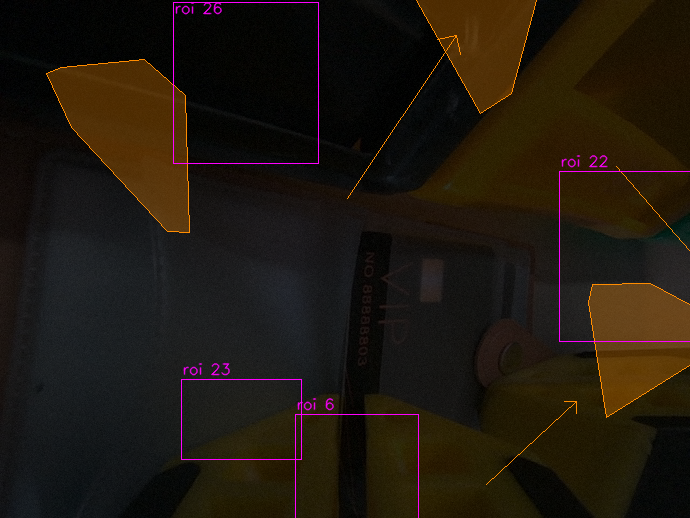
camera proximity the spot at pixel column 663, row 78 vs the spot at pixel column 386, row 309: spot at pixel column 386, row 309
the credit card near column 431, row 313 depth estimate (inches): 4.2
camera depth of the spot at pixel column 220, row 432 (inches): 3.0
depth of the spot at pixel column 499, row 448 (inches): 2.6
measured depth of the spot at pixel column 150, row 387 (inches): 2.8
